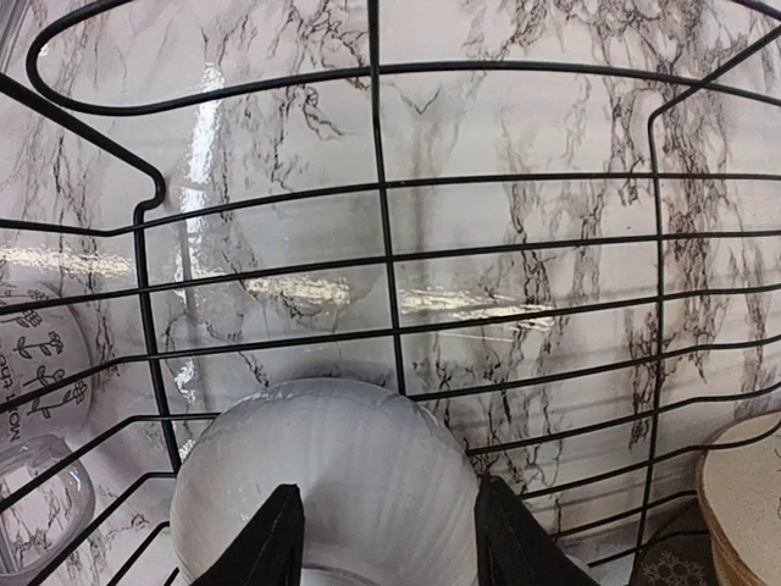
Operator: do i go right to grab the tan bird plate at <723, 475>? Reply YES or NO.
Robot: YES
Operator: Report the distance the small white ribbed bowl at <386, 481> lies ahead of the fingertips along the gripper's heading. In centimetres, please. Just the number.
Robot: 0.8
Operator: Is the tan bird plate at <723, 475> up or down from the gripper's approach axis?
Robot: down
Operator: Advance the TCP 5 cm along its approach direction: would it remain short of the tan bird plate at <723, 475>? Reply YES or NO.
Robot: NO
